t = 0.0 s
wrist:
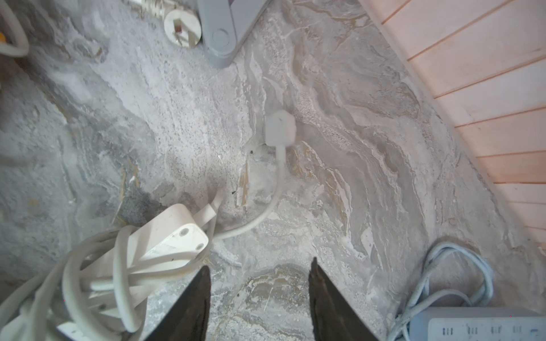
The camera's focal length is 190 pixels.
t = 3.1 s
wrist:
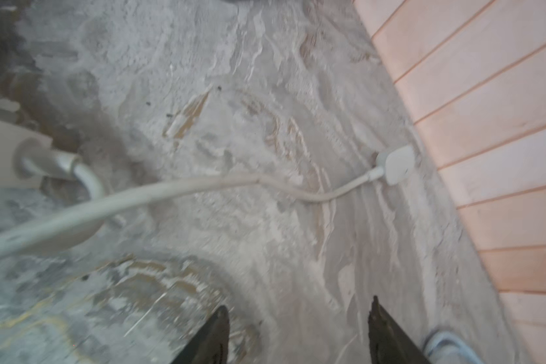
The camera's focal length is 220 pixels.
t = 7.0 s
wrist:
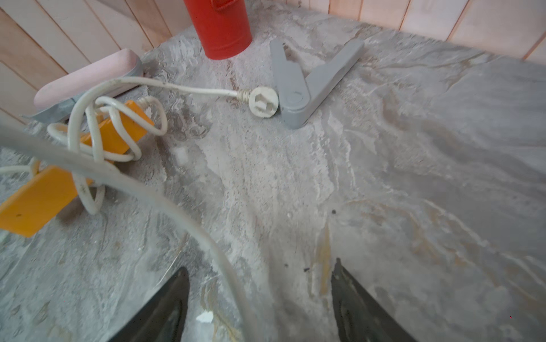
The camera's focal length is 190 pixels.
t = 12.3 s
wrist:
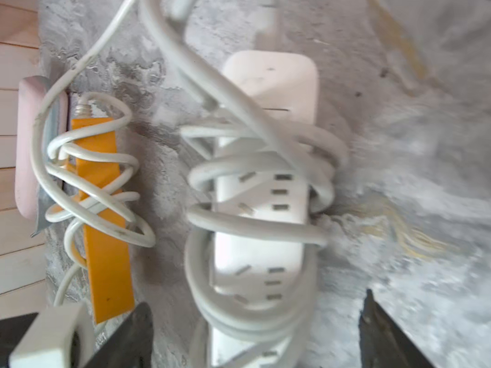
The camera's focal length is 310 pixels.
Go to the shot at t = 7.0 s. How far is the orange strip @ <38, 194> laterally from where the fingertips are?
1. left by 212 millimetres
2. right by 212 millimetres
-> 1.
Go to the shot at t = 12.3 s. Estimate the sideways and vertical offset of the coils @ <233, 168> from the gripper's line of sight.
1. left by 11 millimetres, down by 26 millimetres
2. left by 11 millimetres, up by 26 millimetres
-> 2.
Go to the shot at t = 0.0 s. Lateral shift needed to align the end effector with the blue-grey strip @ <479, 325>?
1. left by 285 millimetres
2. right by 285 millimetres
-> 2.
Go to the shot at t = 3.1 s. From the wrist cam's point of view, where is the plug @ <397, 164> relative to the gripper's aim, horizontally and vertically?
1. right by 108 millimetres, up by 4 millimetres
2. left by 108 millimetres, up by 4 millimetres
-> 1.
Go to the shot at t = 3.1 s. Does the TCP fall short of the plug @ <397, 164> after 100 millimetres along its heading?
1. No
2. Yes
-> 2.
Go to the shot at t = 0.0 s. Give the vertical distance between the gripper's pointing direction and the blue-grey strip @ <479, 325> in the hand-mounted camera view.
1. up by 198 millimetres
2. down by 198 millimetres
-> 2.
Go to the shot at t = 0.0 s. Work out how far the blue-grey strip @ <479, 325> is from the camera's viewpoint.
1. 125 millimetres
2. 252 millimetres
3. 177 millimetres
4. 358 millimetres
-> 2.
